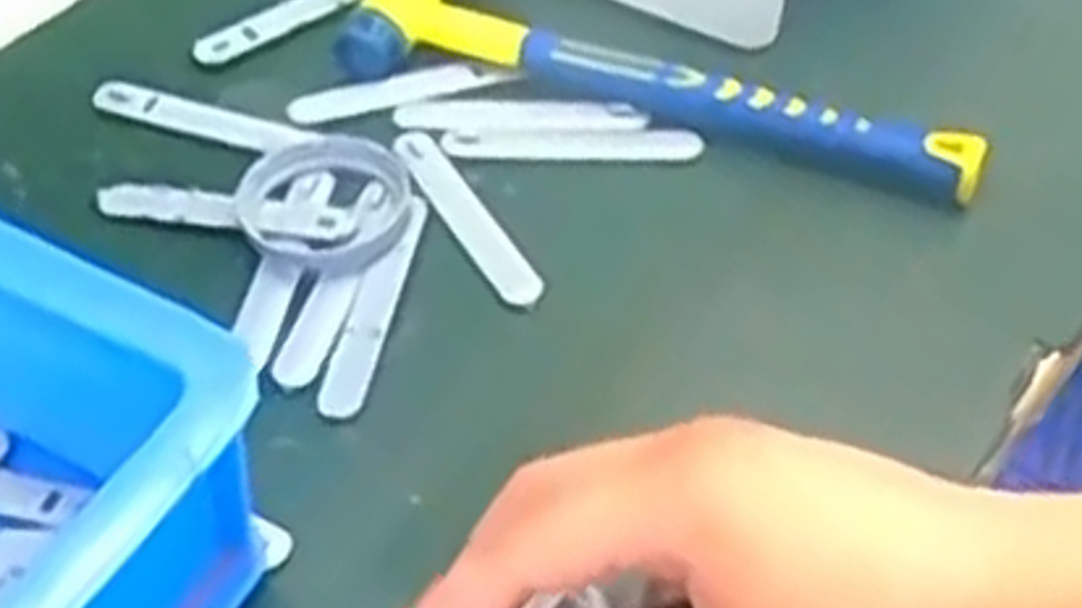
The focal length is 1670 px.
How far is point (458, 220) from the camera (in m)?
0.588
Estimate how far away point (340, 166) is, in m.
0.585
